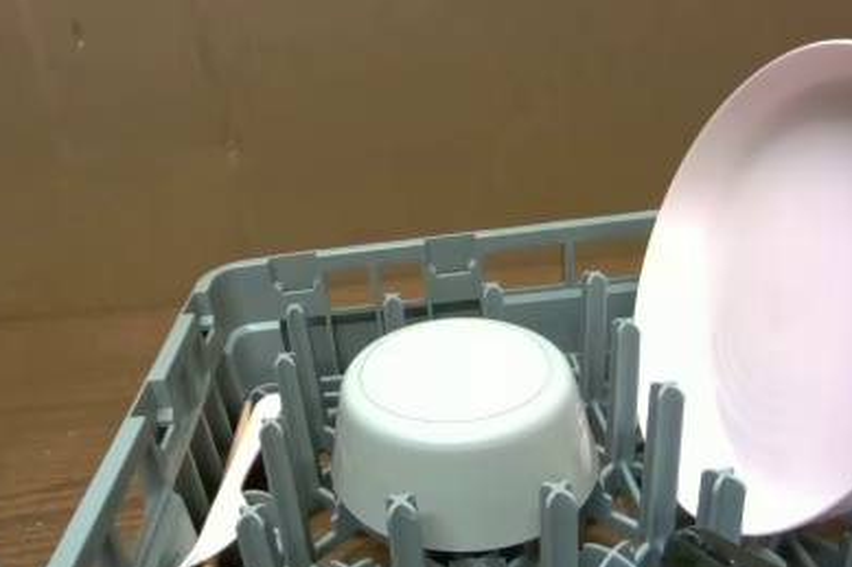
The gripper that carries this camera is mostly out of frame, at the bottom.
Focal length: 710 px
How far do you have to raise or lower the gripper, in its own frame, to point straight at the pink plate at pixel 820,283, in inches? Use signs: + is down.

1.2

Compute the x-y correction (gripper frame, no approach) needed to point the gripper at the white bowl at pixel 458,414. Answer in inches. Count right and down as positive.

[2.0, 3.2]

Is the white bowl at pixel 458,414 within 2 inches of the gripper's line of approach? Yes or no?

No.

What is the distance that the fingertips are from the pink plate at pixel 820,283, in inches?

9.9

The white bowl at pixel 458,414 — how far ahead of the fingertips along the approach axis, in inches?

6.3

